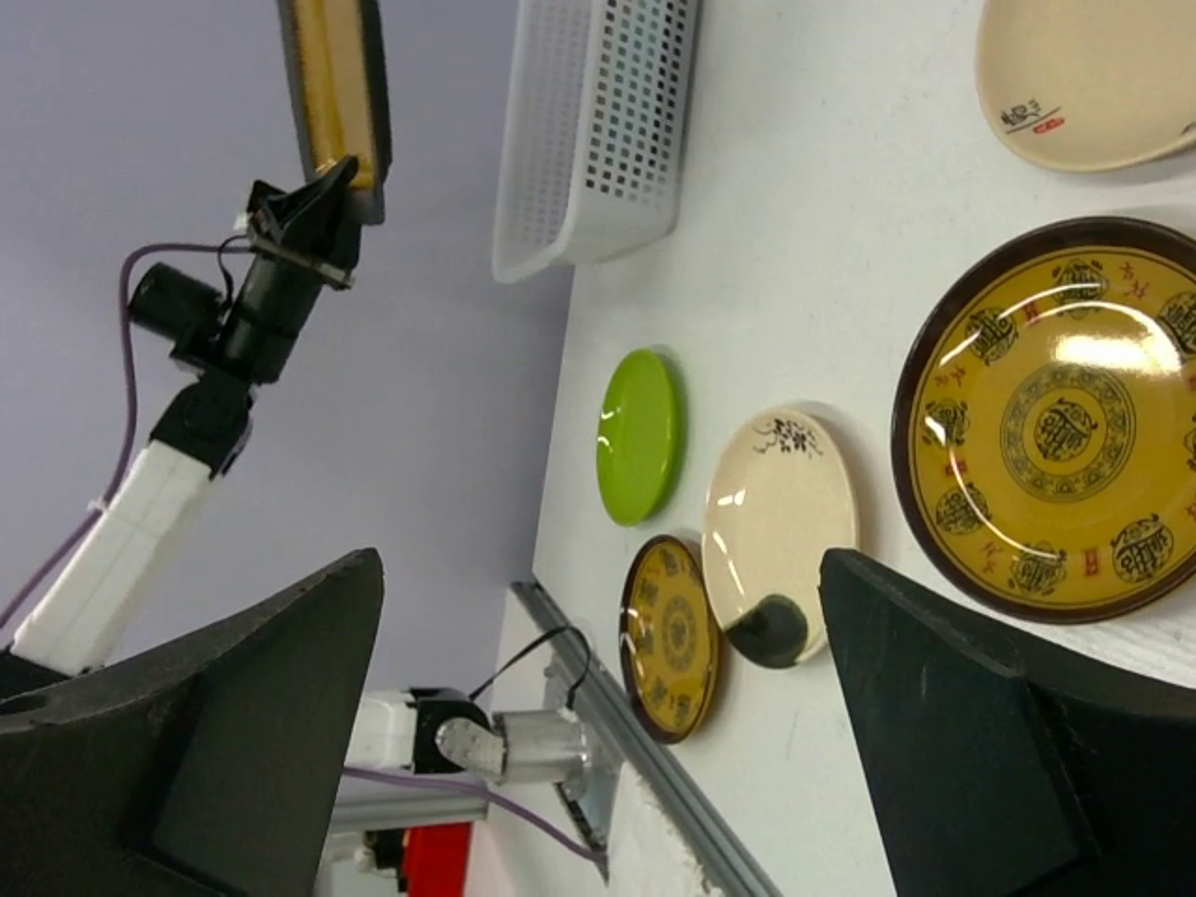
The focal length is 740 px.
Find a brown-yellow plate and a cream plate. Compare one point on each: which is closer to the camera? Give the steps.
Brown-yellow plate: at (1043, 415), depth ≈ 28.9 cm
Cream plate: at (778, 499), depth ≈ 44.9 cm
Compare the depths: 28.9 < 44.9
Answer: brown-yellow plate
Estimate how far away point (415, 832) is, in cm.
106.2
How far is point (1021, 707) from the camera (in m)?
0.077
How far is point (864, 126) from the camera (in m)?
0.408
